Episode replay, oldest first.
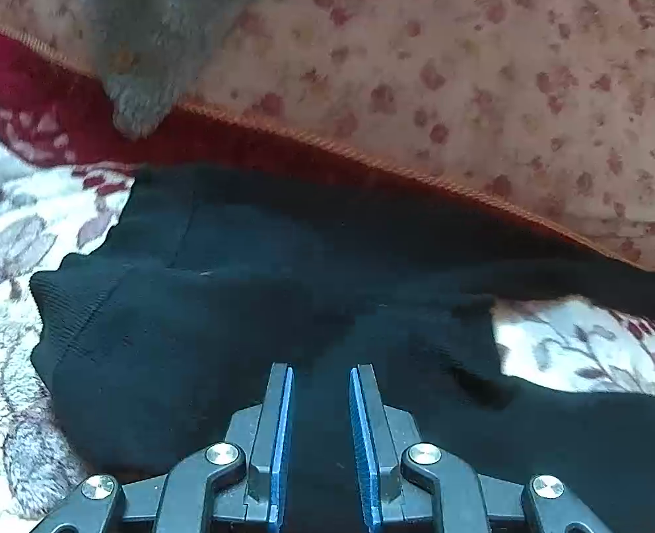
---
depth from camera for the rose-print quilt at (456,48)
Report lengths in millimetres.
373mm.
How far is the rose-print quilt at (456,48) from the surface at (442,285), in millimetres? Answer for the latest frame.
266mm.
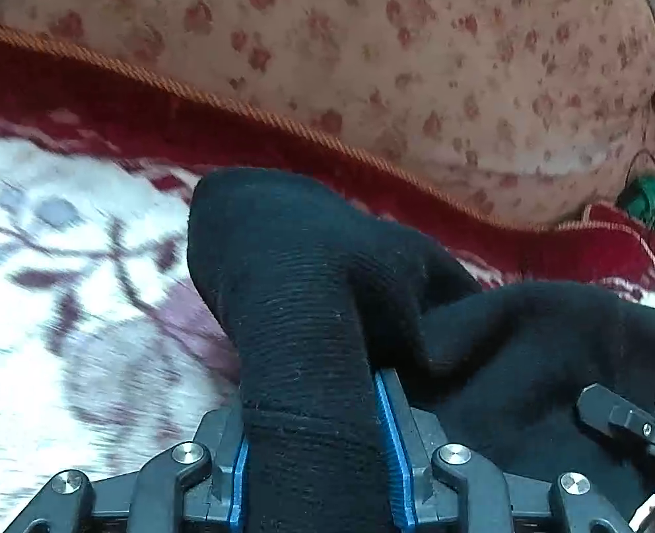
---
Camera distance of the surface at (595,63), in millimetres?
473mm.
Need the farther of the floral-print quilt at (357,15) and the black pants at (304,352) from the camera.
The floral-print quilt.
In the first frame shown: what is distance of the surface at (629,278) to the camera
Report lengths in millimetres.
384mm.
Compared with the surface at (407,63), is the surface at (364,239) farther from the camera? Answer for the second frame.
No.
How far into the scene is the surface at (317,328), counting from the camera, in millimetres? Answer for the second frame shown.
101mm.
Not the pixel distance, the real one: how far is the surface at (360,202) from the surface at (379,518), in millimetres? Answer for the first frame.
291mm.
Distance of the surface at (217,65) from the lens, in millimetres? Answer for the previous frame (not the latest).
370mm.
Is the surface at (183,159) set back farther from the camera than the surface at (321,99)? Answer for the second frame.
No.
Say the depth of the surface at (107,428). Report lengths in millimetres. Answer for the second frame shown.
132mm.
